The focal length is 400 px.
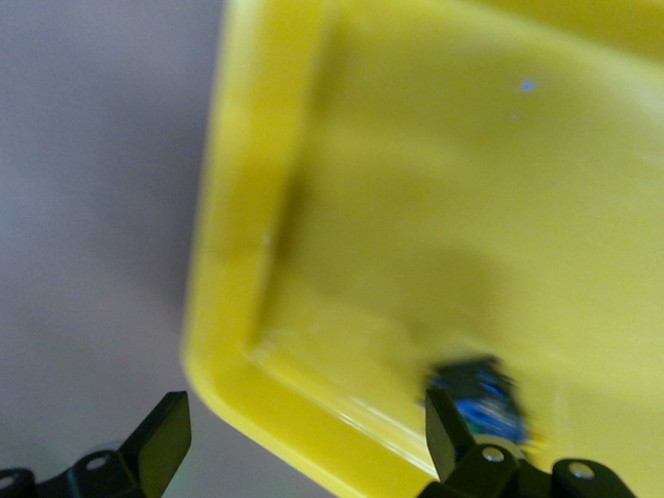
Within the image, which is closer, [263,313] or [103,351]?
[263,313]

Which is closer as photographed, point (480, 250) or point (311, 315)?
point (480, 250)

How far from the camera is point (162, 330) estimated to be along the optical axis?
0.931 ft

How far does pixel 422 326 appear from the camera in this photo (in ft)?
0.632

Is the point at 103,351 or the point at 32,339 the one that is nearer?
the point at 103,351

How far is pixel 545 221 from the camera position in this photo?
0.152 meters

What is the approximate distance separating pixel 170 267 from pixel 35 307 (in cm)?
18.9

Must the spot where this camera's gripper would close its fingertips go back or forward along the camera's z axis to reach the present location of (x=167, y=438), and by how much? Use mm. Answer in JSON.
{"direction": "back", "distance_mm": 35}

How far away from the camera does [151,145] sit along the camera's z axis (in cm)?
21.8

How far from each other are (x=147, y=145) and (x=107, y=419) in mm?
294

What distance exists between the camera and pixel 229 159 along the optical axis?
16.5 centimetres

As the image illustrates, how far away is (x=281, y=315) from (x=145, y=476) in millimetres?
122

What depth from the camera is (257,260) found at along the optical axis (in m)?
0.209

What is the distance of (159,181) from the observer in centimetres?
22.7

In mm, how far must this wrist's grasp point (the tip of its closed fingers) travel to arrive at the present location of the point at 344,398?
79

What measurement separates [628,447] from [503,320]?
79mm

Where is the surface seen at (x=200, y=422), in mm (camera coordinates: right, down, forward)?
(-104, 134, 312)

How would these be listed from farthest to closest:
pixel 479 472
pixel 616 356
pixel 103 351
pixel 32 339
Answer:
pixel 32 339 > pixel 103 351 > pixel 616 356 > pixel 479 472

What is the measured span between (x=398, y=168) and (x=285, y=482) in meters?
0.253

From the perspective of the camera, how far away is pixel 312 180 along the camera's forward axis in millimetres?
184

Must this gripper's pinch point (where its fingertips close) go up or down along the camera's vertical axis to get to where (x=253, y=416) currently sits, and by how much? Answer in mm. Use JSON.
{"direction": "down", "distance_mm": 38}

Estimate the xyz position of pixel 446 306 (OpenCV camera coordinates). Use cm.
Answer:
(5.1, 2.6, 18.3)

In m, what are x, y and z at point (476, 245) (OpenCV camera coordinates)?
(0.059, -0.002, 0.167)

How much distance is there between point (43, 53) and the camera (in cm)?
22.4

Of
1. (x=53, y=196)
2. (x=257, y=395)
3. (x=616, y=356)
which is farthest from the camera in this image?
(x=53, y=196)

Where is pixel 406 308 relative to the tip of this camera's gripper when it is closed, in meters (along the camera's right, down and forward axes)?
(0.045, -0.032, 0.029)

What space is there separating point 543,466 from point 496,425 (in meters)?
0.057
